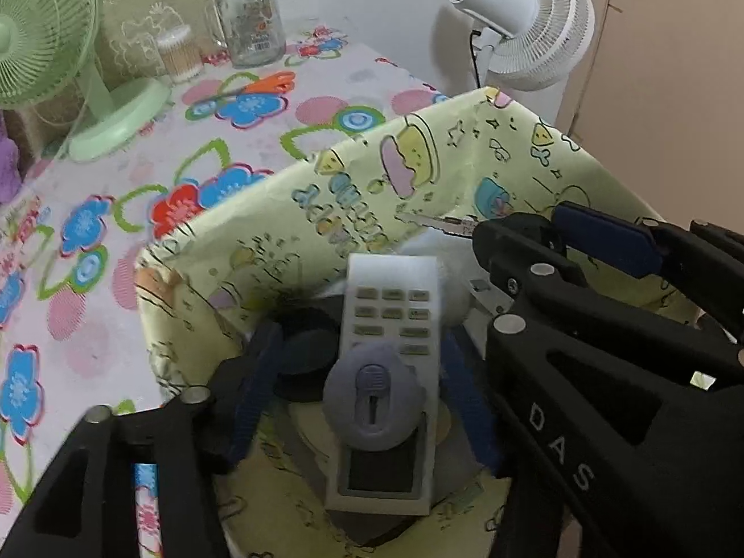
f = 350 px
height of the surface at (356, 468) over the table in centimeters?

3.9

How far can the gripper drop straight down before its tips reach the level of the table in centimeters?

6.6

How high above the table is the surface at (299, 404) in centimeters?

1.8

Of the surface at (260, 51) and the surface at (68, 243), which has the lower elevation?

surface at (68, 243)

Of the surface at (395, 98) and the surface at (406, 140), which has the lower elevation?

surface at (395, 98)

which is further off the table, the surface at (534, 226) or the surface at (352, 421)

surface at (534, 226)

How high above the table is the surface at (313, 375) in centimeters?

3.4

